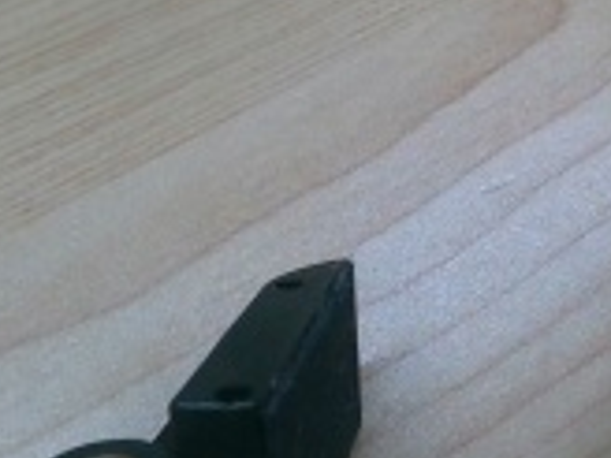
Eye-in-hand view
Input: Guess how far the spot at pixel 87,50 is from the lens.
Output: approximately 14.4 centimeters
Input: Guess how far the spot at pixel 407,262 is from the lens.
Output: approximately 11.8 centimeters
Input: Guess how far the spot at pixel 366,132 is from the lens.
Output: approximately 13.1 centimeters
